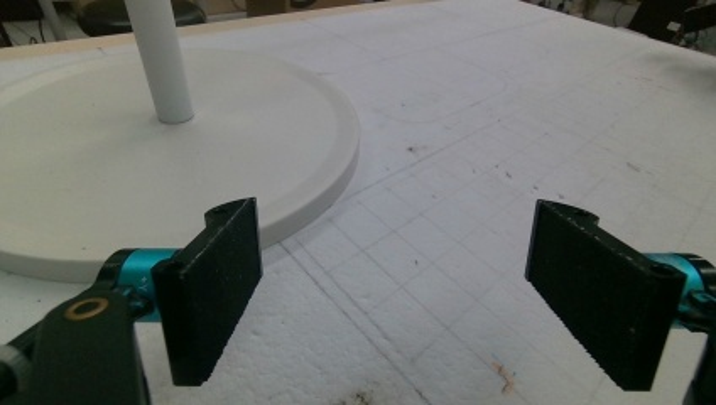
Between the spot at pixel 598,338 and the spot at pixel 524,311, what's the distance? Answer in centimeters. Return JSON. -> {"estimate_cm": 7.4}
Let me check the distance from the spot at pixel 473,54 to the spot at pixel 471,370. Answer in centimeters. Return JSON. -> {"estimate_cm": 33.1}
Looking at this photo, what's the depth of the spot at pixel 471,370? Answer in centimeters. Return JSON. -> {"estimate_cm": 12.5}
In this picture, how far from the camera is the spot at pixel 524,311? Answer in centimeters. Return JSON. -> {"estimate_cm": 14.5}
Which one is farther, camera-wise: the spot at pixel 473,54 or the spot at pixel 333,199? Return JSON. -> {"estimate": "spot at pixel 473,54"}
